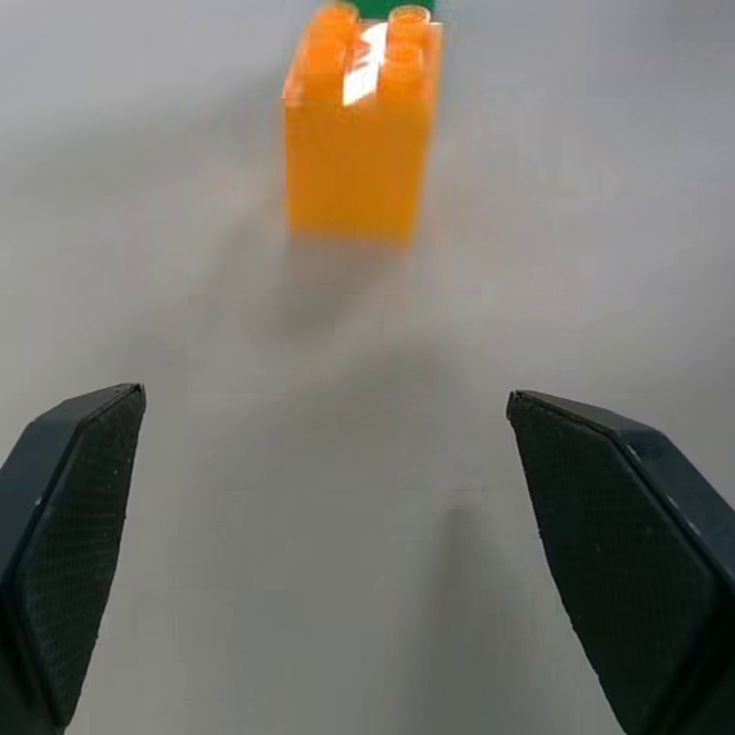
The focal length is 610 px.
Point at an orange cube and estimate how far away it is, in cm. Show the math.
Pixel: (362, 125)
Edges: (284, 111), (432, 125)
Span in pixels = sqrt((432 - 284)^2 + (125 - 111)^2) = 149 px
True span ≈ 3.6 cm
Depth = focal length * true span / span in pixels = 610 * 3.6 / 149 = 14.7 cm
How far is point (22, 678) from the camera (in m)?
0.06
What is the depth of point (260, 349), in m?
0.15
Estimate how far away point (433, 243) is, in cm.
16.5
